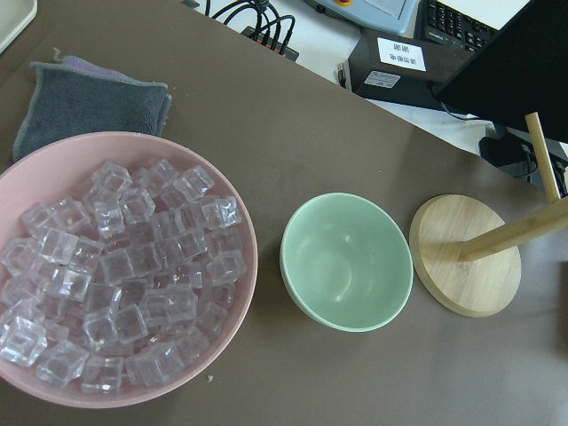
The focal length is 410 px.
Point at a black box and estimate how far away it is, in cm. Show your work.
Position in the image: (379, 80)
Edges: (400, 103), (414, 40)
Apparent span = sqrt((414 - 400)^2 + (103 - 40)^2) = 65 px
True span ≈ 10.1 cm
Depth = focal length * true span / apparent span = 410 * 10.1 / 65 = 63.7 cm
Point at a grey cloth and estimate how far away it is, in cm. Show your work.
Position in the image: (80, 98)
Edges: (29, 110), (167, 86)
Apparent span = sqrt((167 - 29)^2 + (110 - 86)^2) = 140 px
True span ≈ 13.6 cm
Depth = focal length * true span / apparent span = 410 * 13.6 / 140 = 39.8 cm
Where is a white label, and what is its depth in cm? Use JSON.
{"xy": [397, 53], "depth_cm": 64.5}
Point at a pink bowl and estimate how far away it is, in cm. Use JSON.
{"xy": [58, 170], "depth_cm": 32.2}
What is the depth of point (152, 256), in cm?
34.1
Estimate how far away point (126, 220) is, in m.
0.341
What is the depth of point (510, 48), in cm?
45.1
